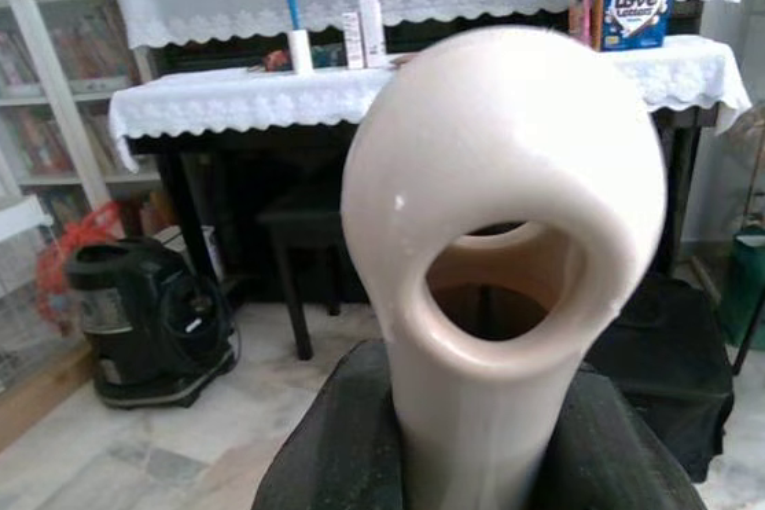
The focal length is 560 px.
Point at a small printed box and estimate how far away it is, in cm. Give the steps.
Location: (633, 15)
Opposite edges: (602, 21), (666, 21)
Apparent span = 666 - 602 = 64 px
Real span ~ 12.6 cm
Distance = focal length * real span / apparent span = 560 * 12.6 / 64 = 110.2 cm
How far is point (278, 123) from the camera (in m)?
1.268
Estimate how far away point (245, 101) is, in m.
1.259
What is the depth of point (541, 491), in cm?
7.6
